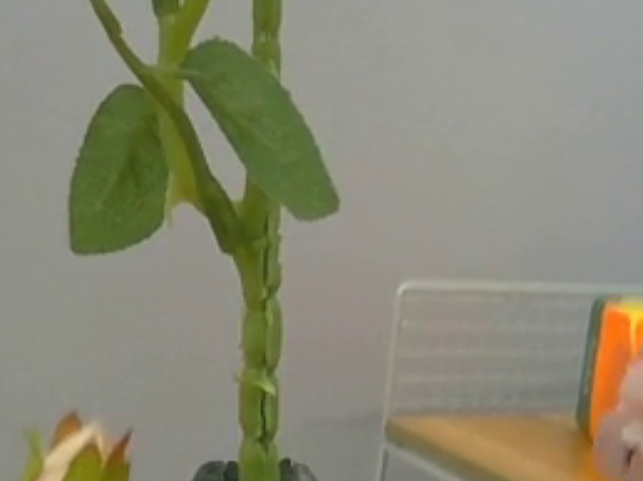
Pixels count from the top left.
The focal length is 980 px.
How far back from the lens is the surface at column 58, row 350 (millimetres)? Roughly 447 millimetres.
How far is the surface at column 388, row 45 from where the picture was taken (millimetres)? Around 505 millimetres.
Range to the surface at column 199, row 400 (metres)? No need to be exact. Depth: 0.48 metres.
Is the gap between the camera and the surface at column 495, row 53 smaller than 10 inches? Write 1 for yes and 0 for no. 0
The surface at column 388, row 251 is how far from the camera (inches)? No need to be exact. It's 20 inches away.
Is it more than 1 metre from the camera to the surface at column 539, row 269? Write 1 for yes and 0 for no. 0
